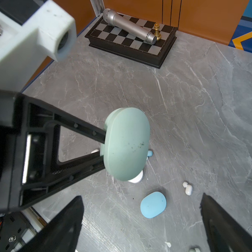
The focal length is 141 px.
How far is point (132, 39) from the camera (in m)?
0.504
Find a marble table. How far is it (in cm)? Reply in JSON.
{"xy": [251, 131], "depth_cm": 37.1}
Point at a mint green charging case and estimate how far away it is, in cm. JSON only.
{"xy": [127, 143], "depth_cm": 11.7}
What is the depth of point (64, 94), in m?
0.490
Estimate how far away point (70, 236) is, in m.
0.082
